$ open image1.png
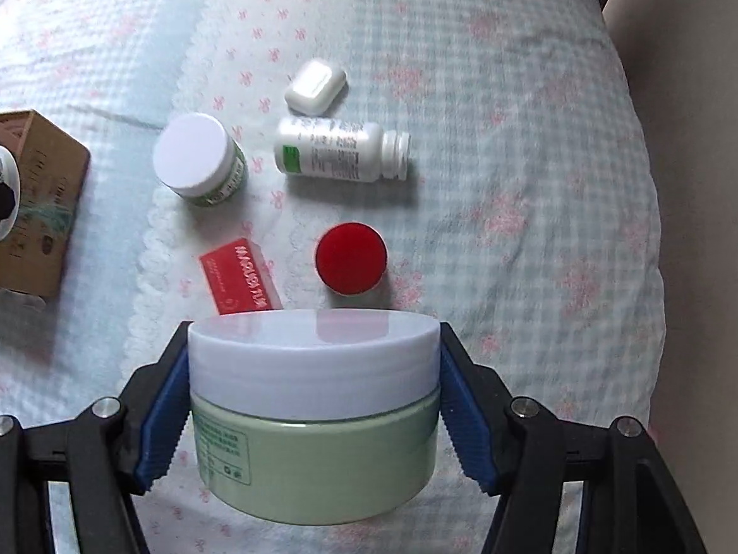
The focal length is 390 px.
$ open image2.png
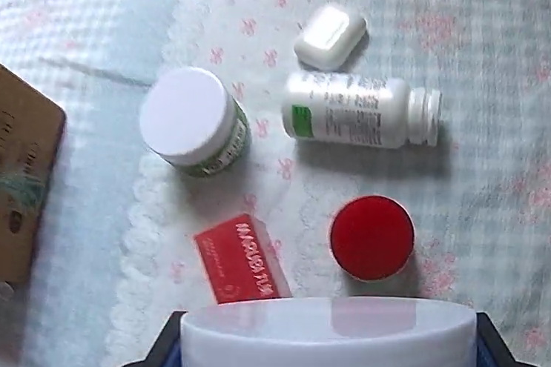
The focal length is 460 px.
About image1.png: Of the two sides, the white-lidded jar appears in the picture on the left.
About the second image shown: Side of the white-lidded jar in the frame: left.
